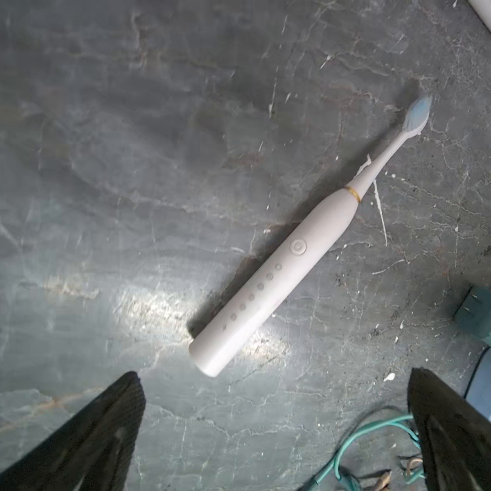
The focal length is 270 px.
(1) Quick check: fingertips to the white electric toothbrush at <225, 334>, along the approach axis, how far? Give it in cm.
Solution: 5.7 cm from the fingertips.
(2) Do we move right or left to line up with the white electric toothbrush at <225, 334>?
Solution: Left, I think.
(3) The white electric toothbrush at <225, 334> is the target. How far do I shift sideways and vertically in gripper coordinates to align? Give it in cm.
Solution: Go 3.1 cm left and 3.4 cm down.
